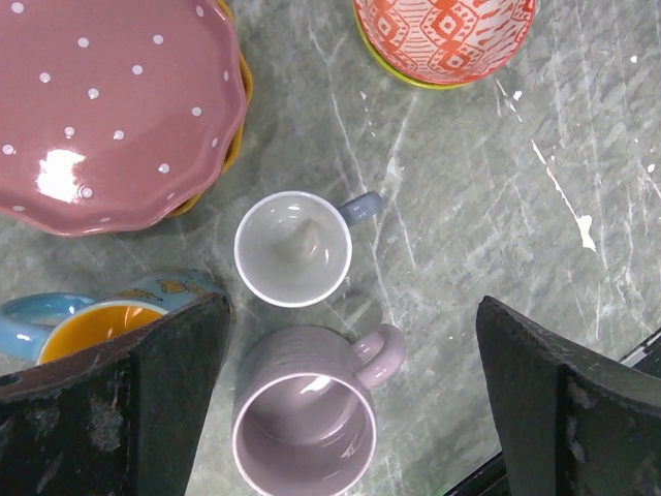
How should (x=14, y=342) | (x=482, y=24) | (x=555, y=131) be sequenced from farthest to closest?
1. (x=555, y=131)
2. (x=482, y=24)
3. (x=14, y=342)

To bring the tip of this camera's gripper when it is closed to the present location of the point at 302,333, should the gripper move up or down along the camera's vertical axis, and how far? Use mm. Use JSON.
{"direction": "down", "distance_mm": 46}

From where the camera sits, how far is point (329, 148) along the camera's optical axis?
348mm

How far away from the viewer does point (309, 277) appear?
0.984 feet

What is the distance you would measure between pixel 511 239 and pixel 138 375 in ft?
1.10

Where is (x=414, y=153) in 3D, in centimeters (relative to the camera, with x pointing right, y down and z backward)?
(6.8, -7.6, -35.3)

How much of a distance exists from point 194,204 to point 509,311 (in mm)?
253

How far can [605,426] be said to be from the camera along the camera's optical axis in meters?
0.06

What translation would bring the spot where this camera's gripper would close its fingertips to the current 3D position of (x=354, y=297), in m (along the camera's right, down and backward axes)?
(0.013, 0.021, -0.212)

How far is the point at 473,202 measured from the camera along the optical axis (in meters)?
0.36

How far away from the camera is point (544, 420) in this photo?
3.44 inches

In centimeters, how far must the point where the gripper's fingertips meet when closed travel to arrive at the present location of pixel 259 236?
19.6

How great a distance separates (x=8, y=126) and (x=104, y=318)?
15.4 centimetres

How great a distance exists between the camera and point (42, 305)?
0.972 feet

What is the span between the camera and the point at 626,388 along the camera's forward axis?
69 millimetres

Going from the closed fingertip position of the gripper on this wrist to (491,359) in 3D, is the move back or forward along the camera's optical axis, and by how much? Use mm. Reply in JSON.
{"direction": "back", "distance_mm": 23}

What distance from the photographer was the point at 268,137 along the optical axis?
343 millimetres

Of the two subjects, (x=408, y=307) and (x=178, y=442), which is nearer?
(x=178, y=442)

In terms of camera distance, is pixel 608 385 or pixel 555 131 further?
pixel 555 131

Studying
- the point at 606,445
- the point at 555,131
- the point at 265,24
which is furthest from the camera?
the point at 555,131

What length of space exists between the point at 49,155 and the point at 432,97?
0.897 ft

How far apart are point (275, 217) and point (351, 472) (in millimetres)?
185

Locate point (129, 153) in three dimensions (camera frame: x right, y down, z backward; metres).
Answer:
(-0.133, -0.063, -0.309)

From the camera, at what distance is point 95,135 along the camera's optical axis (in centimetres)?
30.6

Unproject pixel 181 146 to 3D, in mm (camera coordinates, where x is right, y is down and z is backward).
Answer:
(-101, -69, -312)

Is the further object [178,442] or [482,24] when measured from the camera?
[482,24]

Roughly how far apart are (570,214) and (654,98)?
0.415 ft
